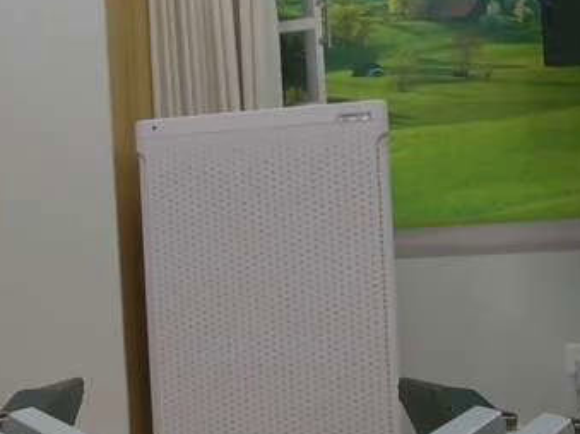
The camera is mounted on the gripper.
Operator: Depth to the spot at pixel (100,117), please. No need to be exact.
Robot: 153 cm from the camera.
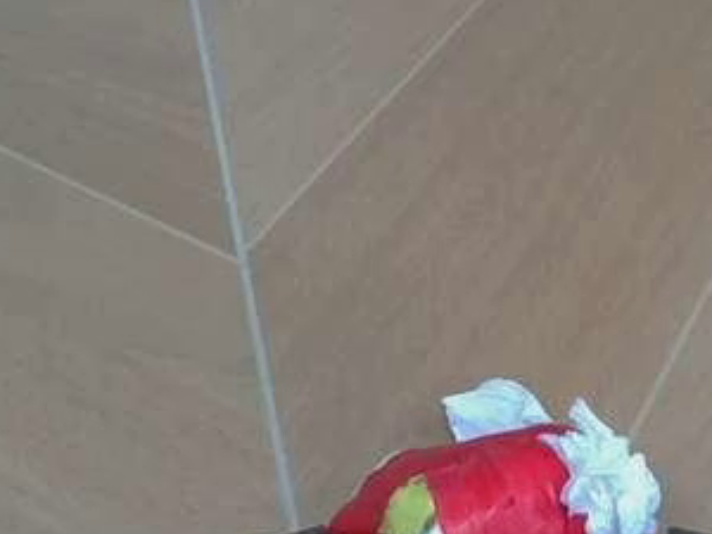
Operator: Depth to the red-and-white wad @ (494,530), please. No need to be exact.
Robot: 18 cm from the camera.
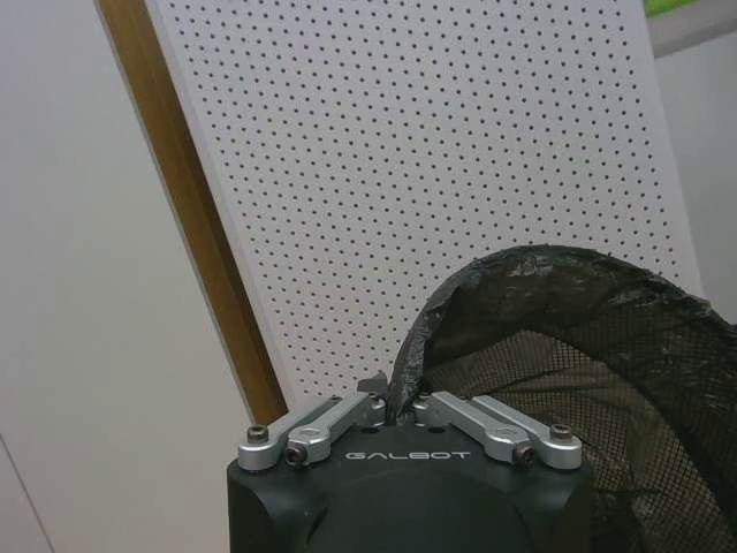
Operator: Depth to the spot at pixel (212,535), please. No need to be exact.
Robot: 68 cm from the camera.
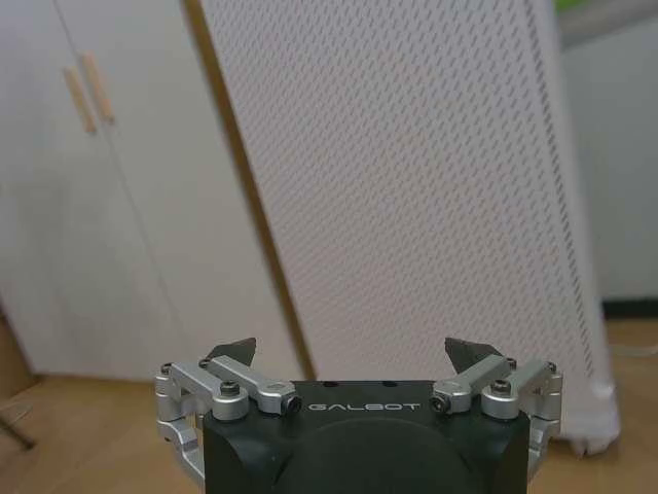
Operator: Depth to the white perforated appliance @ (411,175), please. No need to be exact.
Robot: 62 cm from the camera.
